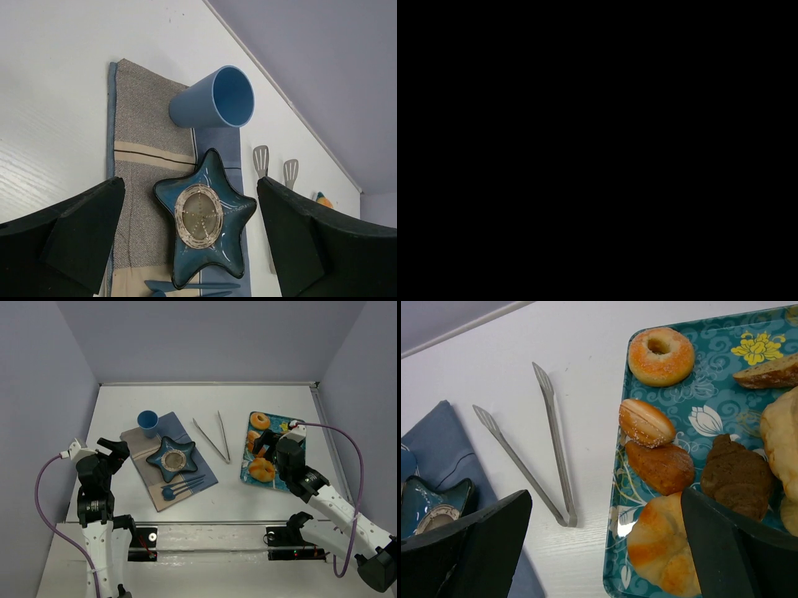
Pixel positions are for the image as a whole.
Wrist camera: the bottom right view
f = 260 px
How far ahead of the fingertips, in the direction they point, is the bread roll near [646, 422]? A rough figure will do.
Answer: 146 mm
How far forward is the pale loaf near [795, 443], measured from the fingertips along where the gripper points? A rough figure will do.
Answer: 71 mm
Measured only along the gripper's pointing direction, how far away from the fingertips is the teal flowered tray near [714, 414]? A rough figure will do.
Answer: 175 mm
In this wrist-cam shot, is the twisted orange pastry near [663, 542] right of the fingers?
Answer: yes
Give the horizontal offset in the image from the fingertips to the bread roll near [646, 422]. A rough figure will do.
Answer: 42 mm to the right
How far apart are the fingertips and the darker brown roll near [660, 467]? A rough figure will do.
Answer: 167 mm
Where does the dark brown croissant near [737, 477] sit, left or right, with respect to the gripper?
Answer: right
